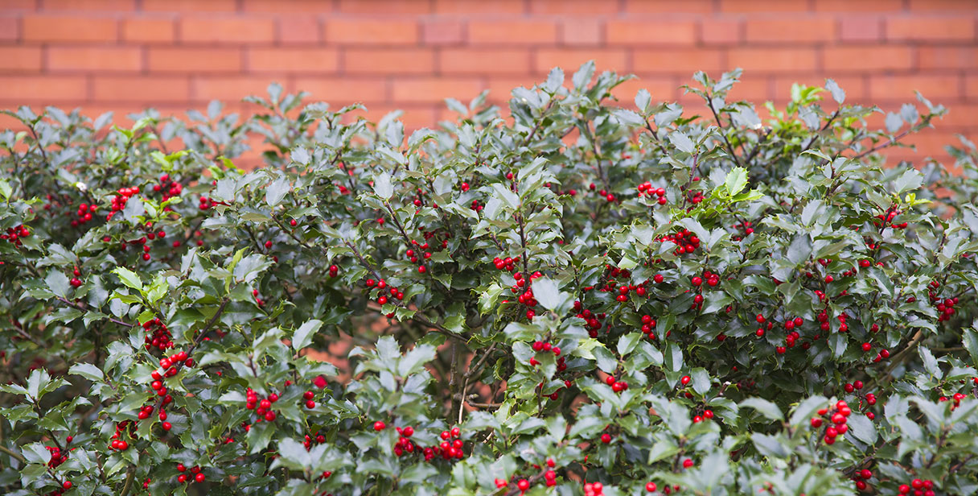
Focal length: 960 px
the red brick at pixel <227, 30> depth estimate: 2.17 metres.
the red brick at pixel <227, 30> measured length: 0.21 metres.
